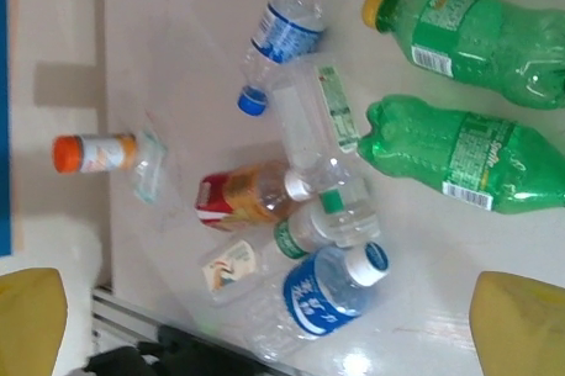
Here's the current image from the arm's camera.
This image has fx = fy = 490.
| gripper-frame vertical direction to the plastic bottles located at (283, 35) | down |
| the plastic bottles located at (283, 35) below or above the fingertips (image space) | above |
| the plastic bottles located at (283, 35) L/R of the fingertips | right |
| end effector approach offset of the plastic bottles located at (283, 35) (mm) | 352 |
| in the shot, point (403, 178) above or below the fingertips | above |
